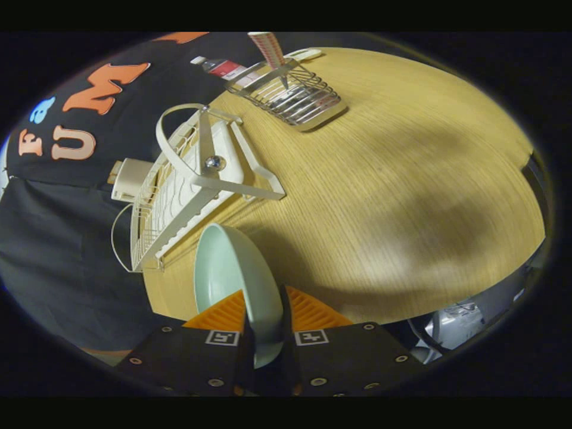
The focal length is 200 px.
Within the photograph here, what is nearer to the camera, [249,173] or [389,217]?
[389,217]

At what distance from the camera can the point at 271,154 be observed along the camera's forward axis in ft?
0.705

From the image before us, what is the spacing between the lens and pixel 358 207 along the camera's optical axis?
0.483ft

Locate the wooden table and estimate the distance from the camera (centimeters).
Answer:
(412, 178), 12.2 centimeters

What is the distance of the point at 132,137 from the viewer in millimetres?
523

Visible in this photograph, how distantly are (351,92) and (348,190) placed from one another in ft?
0.412

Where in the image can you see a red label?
(224, 67)

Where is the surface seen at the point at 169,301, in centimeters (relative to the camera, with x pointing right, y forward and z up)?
(-26.1, 34.7, -23.0)

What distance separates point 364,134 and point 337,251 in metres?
0.116

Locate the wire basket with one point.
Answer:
(292, 95)

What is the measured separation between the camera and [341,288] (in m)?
0.146

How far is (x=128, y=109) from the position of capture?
0.408 meters

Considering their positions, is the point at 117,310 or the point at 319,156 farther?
the point at 117,310

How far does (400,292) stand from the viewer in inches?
4.55

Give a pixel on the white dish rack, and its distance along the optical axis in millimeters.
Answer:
[186, 190], 331 millimeters

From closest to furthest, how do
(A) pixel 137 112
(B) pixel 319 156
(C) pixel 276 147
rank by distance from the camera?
(B) pixel 319 156 → (C) pixel 276 147 → (A) pixel 137 112

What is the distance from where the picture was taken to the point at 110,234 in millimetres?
747

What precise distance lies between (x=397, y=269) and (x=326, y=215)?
0.256 feet

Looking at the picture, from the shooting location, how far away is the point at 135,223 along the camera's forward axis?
0.394 m

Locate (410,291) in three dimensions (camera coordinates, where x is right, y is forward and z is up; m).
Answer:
(0.093, 0.111, -0.062)

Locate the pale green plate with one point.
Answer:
(227, 274)

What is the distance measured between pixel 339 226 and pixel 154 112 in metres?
0.727
